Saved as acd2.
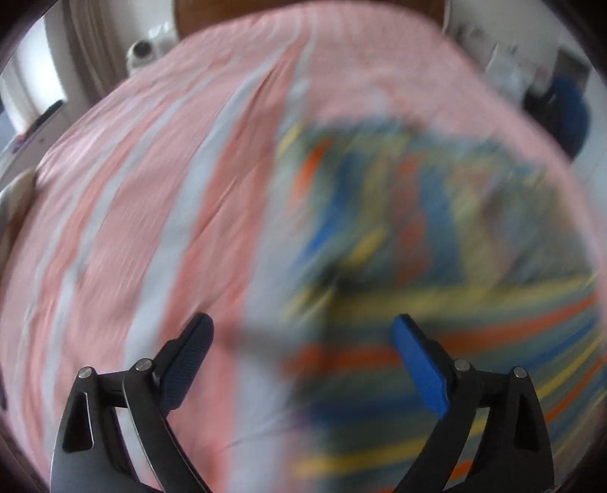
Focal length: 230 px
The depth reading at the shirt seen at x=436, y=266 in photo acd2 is 12.3 cm.
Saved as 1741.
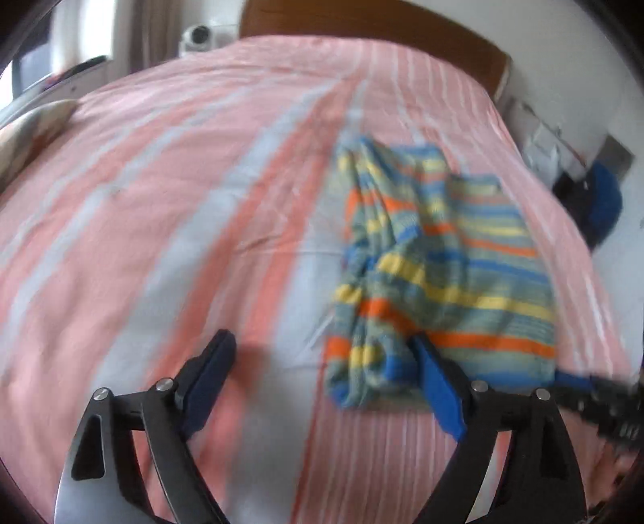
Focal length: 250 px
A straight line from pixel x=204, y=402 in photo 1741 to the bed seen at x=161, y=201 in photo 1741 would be 14.5 cm long.
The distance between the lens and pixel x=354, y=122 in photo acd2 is 21.6 cm.
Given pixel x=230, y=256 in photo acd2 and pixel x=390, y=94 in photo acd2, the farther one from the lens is pixel x=390, y=94 in photo acd2.
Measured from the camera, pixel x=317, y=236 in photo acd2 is 13.9 cm away.
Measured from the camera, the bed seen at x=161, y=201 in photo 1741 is 15.0 cm away.
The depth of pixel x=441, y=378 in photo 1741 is 7.4 cm.
